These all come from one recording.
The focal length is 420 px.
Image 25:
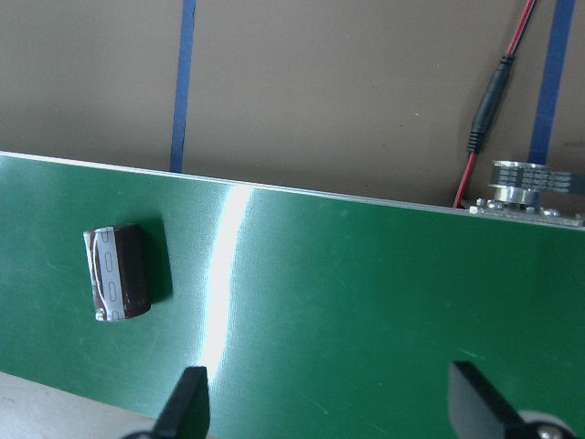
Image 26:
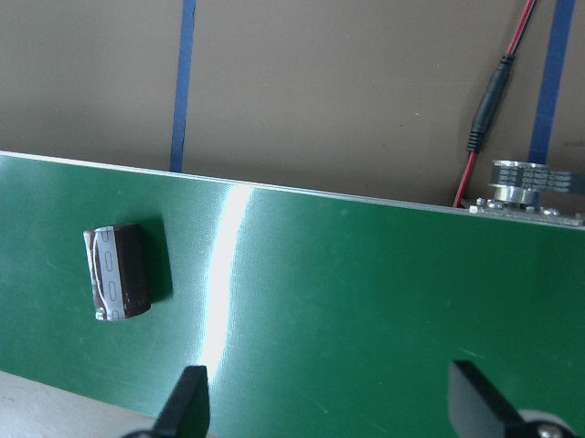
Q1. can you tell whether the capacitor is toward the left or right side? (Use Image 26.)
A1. Left

